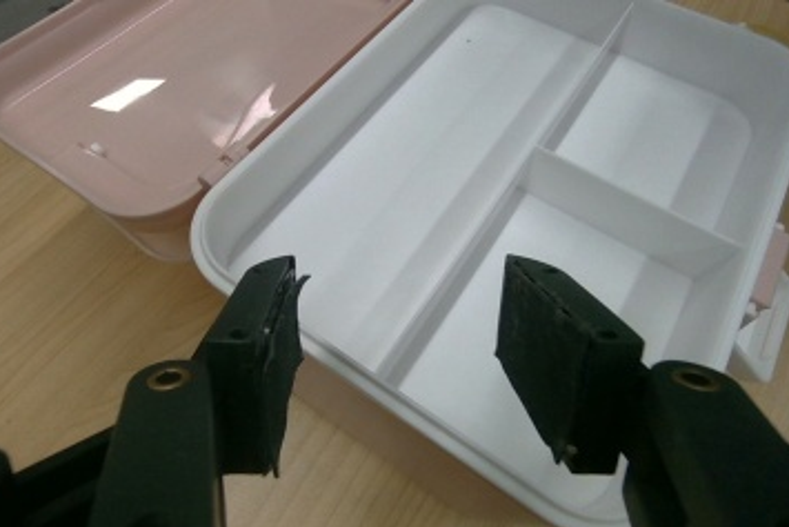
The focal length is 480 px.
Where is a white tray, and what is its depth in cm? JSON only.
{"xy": [570, 134], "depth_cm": 20.5}
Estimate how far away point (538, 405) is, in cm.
8.6
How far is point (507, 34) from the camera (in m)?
0.237
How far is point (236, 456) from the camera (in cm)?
7.5
